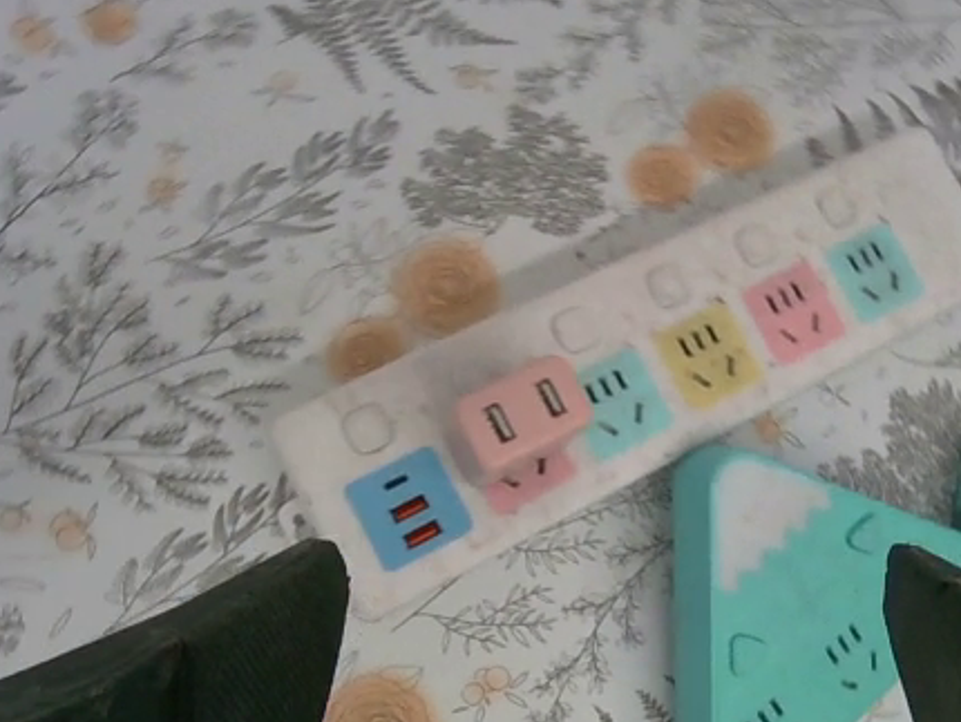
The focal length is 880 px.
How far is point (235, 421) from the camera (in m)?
0.32
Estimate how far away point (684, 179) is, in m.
0.38
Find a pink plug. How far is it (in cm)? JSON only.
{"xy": [519, 419], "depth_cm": 27.1}
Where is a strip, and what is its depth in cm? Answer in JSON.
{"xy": [879, 215], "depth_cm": 36.5}
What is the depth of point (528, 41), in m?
0.37
